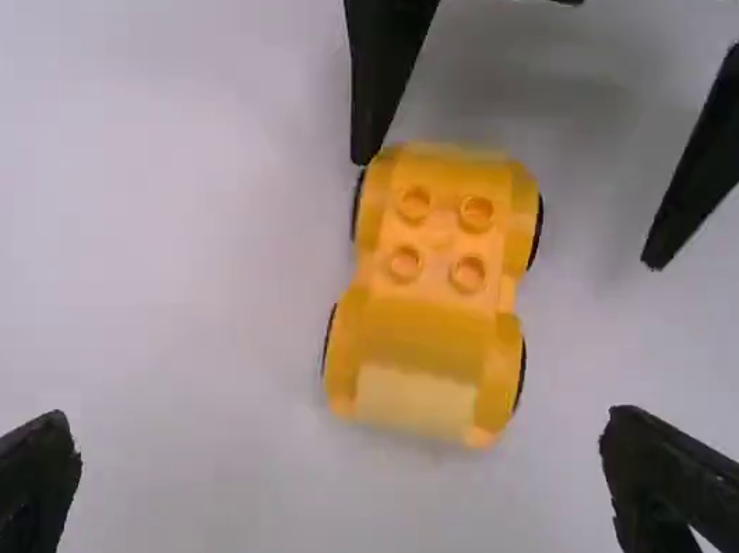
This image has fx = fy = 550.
physical length of the yellow toy block at (425, 351) (mm): 85
the dark wheel at (537, 236) depth (mm): 171
the yellow toy block at (425, 351)_width (mm): 46
range to the yellow toy block at (425, 351) (mm): 148
